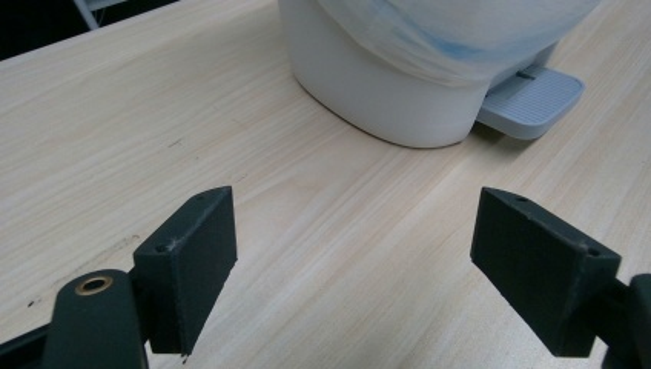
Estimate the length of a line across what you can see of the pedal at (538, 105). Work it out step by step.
True size ≈ 4.0 cm
Edges: (500, 86), (560, 116)
Size in pixels = sqrt((560 - 500)^2 + (116 - 86)^2) = 67 px
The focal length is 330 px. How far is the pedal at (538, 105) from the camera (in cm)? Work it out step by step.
Depth = focal length * true size / size in pixels = 330 * 4.0 / 67 = 19.7 cm
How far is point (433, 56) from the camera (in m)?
0.158
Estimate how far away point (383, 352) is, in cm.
14.2
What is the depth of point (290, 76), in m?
0.291
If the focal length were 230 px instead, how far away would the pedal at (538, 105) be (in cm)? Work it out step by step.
Depth = focal length * true size / size in pixels = 230 * 4.0 / 67 = 13.7 cm
